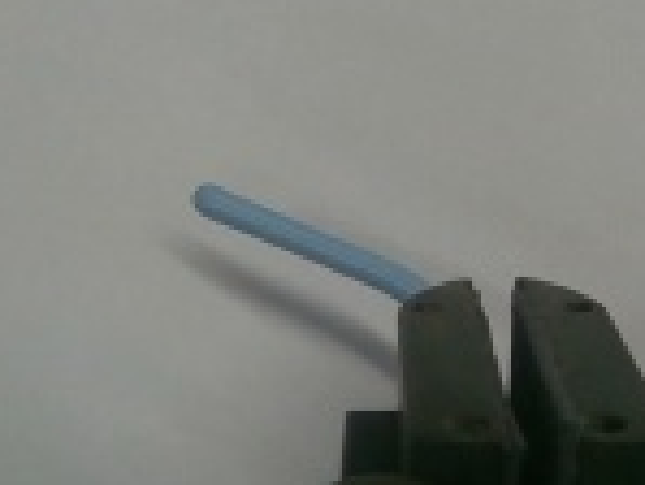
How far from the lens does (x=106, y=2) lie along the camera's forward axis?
168 mm

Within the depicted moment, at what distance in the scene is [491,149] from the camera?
147mm

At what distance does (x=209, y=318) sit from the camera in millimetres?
138

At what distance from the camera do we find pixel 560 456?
7.3 cm

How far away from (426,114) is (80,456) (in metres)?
0.073

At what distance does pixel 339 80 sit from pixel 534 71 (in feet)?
0.104

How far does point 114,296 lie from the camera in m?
0.141

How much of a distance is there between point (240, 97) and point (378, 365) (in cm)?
5.2

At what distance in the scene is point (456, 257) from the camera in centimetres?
13.9

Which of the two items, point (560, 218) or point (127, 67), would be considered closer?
point (560, 218)

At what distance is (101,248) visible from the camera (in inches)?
5.72

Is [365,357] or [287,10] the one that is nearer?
[365,357]

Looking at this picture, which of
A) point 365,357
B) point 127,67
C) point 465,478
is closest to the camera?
point 465,478

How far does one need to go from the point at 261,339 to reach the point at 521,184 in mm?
46

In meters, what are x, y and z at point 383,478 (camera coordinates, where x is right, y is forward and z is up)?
(0.005, 0.073, -0.019)

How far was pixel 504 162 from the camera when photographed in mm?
145

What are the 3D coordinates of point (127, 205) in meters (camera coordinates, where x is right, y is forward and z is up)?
(-0.029, 0.148, 0.005)

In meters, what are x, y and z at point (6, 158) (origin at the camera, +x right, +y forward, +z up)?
(-0.049, 0.155, 0.013)

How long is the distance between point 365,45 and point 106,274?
0.056m

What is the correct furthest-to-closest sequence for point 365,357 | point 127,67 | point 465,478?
point 127,67 → point 365,357 → point 465,478

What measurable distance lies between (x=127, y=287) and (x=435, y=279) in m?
0.045

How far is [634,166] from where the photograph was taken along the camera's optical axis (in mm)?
143
